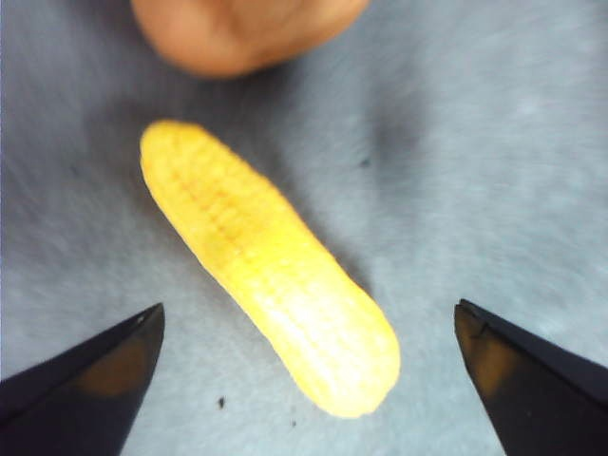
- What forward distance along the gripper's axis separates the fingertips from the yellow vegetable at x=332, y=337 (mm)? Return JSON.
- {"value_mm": 19}
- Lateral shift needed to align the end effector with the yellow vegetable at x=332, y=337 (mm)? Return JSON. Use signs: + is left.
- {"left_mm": -8}
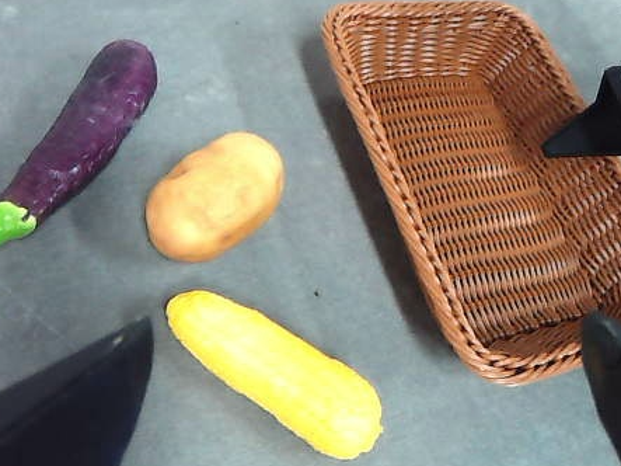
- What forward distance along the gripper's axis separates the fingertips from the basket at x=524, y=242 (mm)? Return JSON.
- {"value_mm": 325}
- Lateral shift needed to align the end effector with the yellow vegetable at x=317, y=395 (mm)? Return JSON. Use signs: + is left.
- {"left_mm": 27}
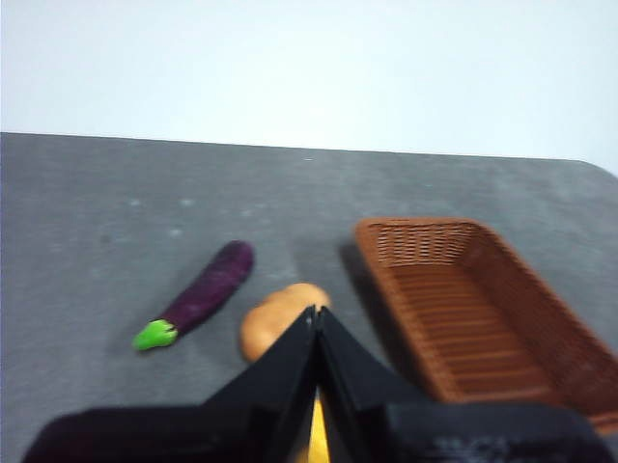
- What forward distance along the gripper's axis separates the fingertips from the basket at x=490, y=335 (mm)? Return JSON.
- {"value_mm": 305}
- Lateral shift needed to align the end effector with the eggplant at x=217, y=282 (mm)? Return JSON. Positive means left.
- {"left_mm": 99}
